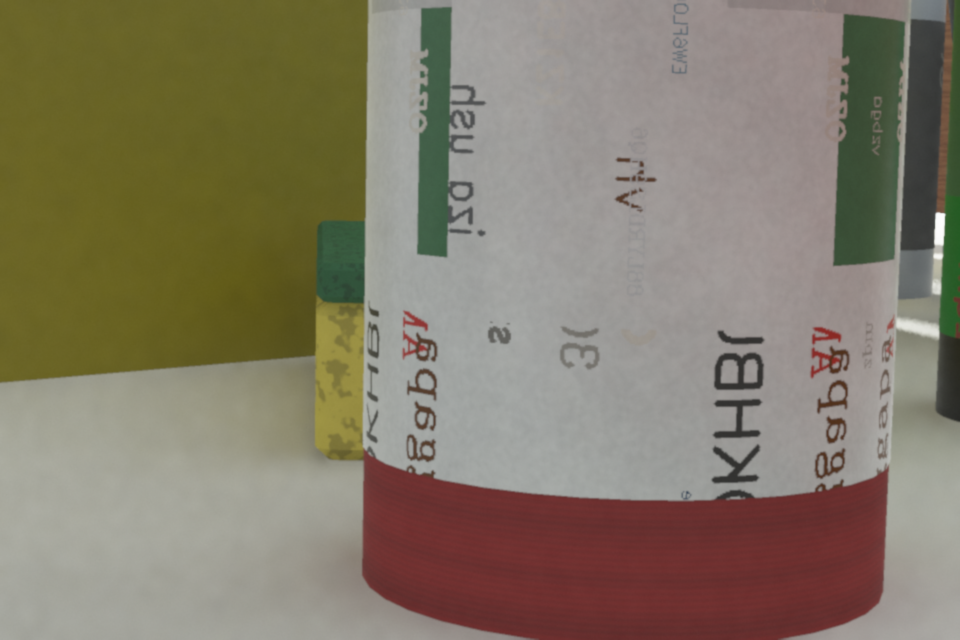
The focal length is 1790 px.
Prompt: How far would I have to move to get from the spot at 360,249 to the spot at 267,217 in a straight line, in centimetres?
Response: 8.7 centimetres.

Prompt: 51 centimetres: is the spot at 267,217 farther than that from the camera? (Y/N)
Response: N.

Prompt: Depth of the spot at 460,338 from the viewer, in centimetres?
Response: 18.3 centimetres.

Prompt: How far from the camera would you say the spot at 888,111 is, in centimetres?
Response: 18.7 centimetres.

